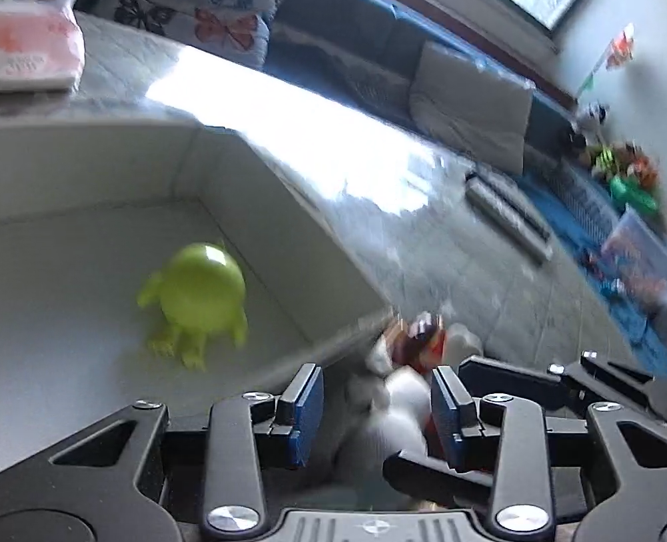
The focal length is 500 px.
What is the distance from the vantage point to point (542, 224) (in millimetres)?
747

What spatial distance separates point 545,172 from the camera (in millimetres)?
2314

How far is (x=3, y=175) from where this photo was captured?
0.781 feet

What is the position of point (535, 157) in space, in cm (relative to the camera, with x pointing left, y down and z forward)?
(-99.5, -56.2, 227.1)

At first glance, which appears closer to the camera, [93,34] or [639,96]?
[93,34]

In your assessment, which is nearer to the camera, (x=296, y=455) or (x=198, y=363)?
(x=296, y=455)

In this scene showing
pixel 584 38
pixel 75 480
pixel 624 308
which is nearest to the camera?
pixel 75 480

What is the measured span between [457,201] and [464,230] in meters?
0.073

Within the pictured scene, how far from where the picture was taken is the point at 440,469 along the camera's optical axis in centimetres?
16.8

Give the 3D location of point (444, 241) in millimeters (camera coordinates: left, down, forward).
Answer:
(-123, -33, 545)

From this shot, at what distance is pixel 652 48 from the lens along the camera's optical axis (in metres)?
2.073

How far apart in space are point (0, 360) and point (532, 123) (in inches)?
95.54

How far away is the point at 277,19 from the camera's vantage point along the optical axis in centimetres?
172.0

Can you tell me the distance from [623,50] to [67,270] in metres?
2.790

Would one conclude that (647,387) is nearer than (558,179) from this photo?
Yes

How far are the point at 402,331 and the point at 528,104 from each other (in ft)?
6.771

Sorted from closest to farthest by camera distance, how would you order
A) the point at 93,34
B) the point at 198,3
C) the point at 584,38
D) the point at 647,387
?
1. the point at 647,387
2. the point at 93,34
3. the point at 198,3
4. the point at 584,38

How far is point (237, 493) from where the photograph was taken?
0.223 feet

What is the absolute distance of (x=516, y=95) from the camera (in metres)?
1.985

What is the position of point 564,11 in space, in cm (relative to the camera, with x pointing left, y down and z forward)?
(-148.3, -170.5, 266.3)

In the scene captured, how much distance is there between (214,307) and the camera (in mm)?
258

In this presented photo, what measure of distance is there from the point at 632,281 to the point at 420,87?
1194mm

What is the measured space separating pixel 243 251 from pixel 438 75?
1834mm
